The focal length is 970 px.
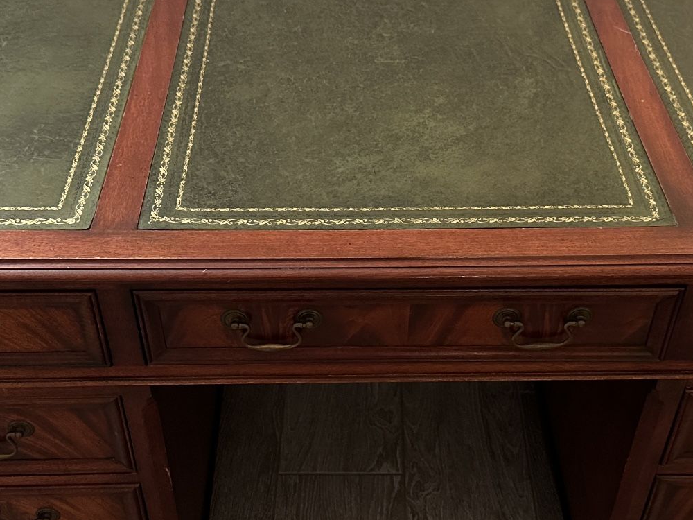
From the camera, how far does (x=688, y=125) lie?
1.16m

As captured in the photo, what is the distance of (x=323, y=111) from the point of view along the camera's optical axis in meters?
1.18

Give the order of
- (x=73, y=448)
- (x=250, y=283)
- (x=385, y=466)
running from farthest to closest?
(x=385, y=466)
(x=73, y=448)
(x=250, y=283)

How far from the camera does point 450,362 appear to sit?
110cm

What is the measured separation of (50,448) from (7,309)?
0.81ft

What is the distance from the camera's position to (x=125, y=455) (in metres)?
1.21

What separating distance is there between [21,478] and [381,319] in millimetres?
529

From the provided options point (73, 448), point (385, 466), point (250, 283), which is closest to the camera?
point (250, 283)

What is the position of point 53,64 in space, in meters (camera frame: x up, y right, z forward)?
(0.25, -0.37, 1.26)

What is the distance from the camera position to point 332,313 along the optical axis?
1049 mm

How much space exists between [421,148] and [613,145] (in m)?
0.23

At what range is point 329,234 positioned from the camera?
3.34 feet

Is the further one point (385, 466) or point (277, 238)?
point (385, 466)

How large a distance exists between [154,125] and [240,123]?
10 centimetres

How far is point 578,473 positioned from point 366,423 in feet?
1.51

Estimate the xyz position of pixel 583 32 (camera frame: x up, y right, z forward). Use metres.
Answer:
(0.31, 0.32, 1.32)

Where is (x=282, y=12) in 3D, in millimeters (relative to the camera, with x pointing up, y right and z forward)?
(342, -88, 1357)

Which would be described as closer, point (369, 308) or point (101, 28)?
point (369, 308)

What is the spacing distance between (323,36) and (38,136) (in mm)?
398

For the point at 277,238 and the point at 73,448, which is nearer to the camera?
the point at 277,238

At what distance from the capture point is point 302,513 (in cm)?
171

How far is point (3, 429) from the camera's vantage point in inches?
46.6

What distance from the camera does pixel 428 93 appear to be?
1.22 metres
